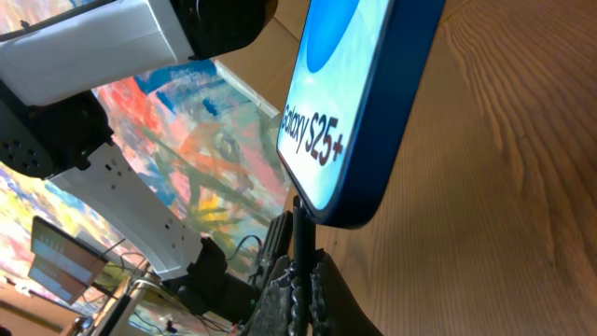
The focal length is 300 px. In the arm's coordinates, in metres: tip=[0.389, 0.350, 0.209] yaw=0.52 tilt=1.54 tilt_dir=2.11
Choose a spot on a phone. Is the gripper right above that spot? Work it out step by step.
Phone: pixel (359, 103)
Going straight down, the gripper lands: below the picture
Gap right in the picture: about 0.051 m
Gap up in the picture: about -0.027 m (measured in the arm's xy plane; from this camera angle, the point appears above the landing spot)
Picture right, in the arm's axes = (cos(yaw), sin(yaw)) = (cos(0.52), sin(0.52)) = (0.868, 0.497)
Picture up, in the arm's axes = (-sin(yaw), cos(yaw)) = (-0.497, 0.868)
Move = gap right * picture right + gap up * picture up = 0.051 * (0.868, 0.497) + (-0.027) * (-0.497, 0.868) = (0.058, 0.002) m
Target = tip + move = (0.389, 0.350) + (0.058, 0.002) = (0.447, 0.352) m
Distance to move = sqrt(0.058^2 + 0.002^2) = 0.058 m
Lined up (within 0.02 m)? 0.058 >= 0.02, so no
